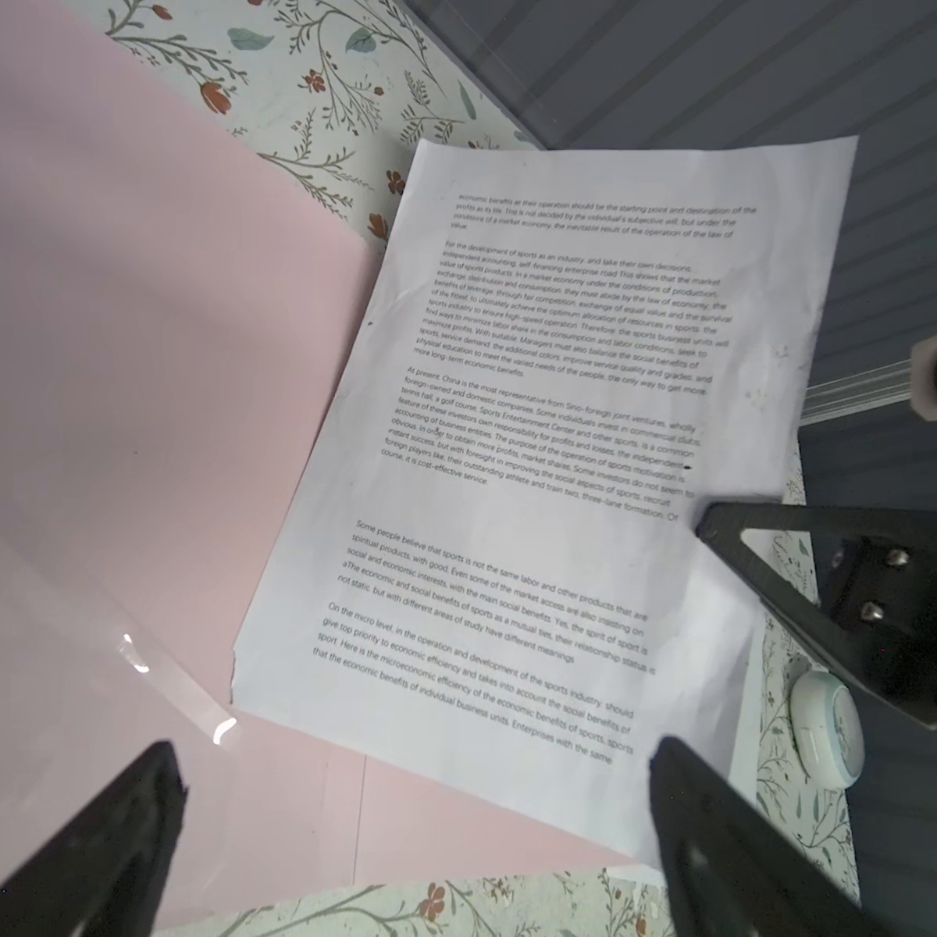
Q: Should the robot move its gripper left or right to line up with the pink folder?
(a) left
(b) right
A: (a) left
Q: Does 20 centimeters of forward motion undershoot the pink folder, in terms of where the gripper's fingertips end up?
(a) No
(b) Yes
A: (a) No
